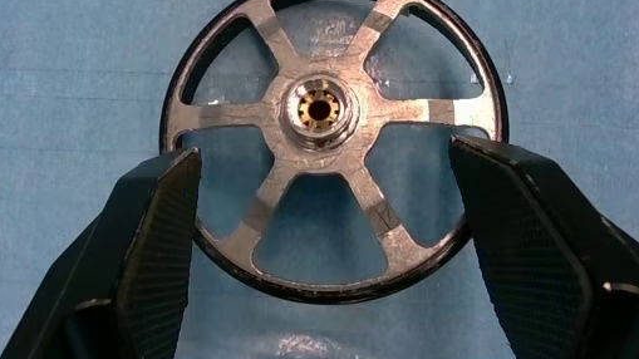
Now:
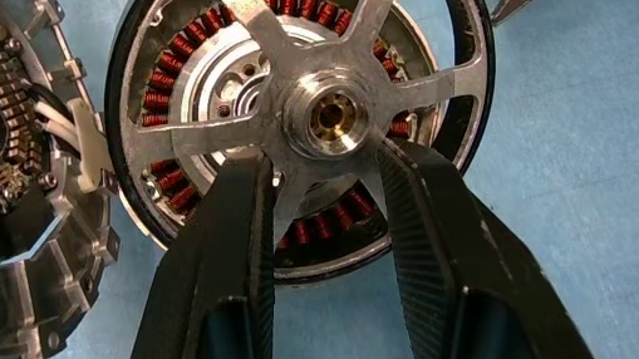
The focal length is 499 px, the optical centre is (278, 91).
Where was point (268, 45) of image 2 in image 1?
moved
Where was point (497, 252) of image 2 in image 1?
on the gripper
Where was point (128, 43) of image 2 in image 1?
moved
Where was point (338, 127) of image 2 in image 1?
moved
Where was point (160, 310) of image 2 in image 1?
on the gripper
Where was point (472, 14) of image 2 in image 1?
moved
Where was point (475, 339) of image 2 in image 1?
on the gripper
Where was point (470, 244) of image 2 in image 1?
on the gripper
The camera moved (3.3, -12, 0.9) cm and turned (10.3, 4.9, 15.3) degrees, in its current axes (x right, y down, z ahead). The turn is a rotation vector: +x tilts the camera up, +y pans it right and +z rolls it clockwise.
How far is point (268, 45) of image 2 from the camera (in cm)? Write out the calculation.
Same point in image 1: it moved, so can't triangulate
Depth ≈ 9.6 cm
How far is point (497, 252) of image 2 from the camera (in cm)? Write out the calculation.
Same point in image 1: it moves with the camera, so can't triangulate
Depth ≈ 6.5 cm
